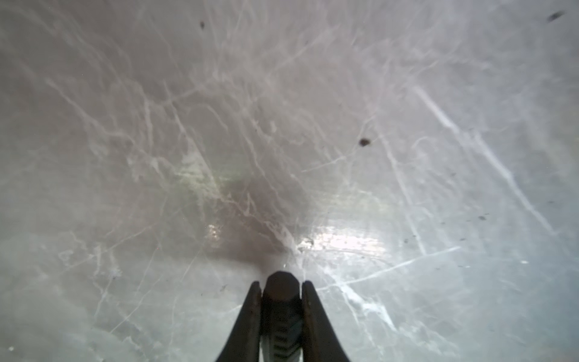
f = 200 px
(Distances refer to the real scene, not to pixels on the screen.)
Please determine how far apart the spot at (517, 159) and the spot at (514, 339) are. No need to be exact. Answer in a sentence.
Measured point to point, the spot at (517, 159) and the spot at (514, 339) are 12 cm apart.
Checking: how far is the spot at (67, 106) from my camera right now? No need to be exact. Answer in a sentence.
Looking through the camera, the spot at (67, 106) is about 9 cm away.
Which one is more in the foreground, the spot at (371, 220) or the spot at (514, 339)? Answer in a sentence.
Between the spot at (514, 339) and the spot at (371, 220), the nearer to the camera turns out to be the spot at (371, 220).
